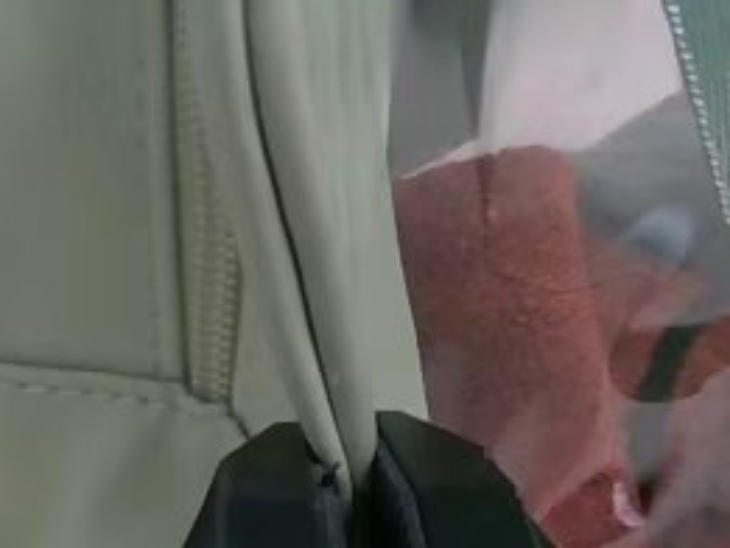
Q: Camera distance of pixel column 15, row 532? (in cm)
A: 14.7 centimetres
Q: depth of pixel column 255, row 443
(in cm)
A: 8.8 centimetres
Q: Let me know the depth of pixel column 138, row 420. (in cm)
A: 12.8 centimetres
